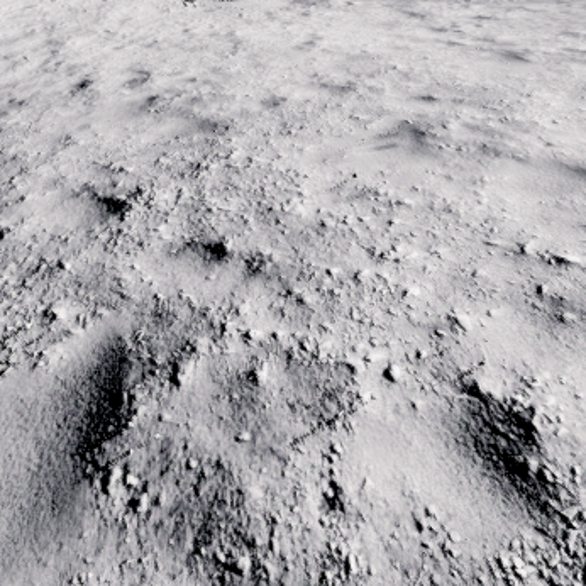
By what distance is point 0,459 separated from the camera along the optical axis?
2.76 metres

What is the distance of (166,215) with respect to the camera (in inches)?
176

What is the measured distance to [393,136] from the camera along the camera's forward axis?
5.56m

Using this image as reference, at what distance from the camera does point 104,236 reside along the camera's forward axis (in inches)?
170

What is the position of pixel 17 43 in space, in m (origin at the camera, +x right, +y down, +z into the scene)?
(-6.91, -6.28, 12.96)

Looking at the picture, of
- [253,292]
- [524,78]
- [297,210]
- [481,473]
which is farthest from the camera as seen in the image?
[524,78]

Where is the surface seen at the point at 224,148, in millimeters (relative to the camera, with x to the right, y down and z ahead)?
(-743, -1586, 5725)

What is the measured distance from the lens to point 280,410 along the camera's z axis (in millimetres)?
2741

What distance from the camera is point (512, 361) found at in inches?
109

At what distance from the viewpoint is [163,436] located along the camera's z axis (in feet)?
8.94

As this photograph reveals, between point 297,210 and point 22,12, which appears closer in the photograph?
point 297,210

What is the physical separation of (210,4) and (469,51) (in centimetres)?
1309

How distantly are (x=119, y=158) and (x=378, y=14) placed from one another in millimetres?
12301

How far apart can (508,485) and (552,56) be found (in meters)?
7.99

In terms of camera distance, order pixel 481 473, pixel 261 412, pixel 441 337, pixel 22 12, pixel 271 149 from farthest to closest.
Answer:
pixel 22 12
pixel 271 149
pixel 441 337
pixel 261 412
pixel 481 473

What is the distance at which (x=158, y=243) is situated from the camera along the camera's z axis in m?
4.12

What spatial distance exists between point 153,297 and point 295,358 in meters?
1.14

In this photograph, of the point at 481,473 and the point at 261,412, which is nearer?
the point at 481,473

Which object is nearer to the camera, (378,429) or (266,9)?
(378,429)

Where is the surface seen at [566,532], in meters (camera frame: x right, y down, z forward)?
(1.01, 0.86, 2.13)

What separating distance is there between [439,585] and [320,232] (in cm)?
243

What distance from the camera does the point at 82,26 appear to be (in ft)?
48.6

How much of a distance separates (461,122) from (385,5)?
14045 millimetres
